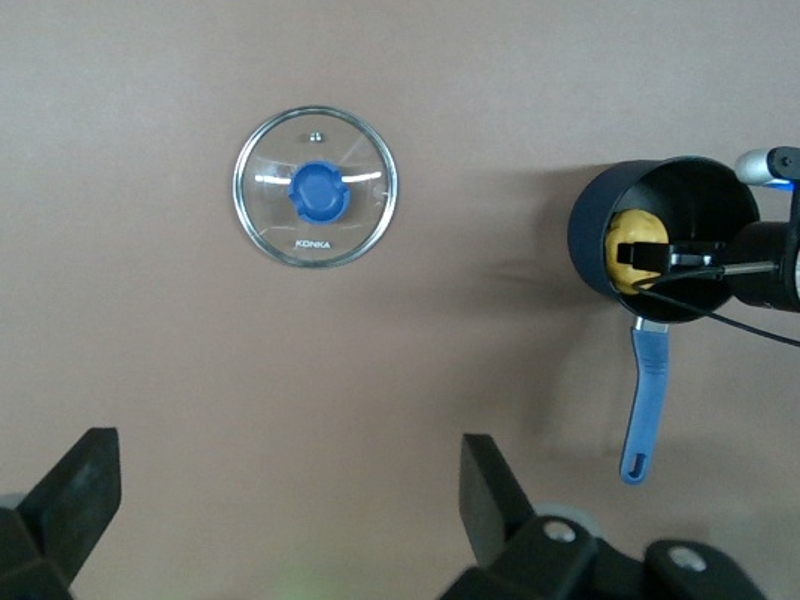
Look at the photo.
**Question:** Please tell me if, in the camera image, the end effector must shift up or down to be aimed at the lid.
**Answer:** up

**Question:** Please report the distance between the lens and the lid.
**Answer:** 55.9 centimeters

